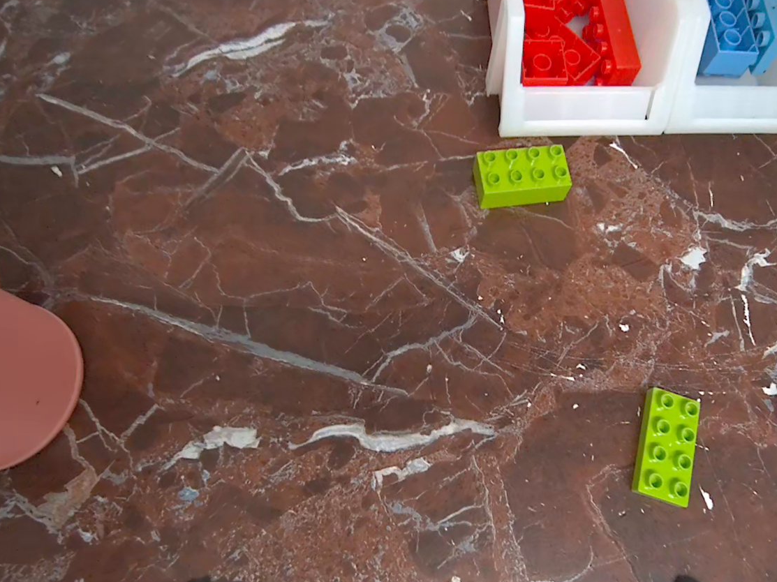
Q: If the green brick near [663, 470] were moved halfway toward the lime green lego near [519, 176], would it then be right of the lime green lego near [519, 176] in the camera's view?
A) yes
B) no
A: A)
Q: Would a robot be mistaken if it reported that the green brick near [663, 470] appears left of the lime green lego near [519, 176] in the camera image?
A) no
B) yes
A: B)
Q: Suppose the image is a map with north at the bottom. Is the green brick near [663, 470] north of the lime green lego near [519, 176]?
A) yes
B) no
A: A)
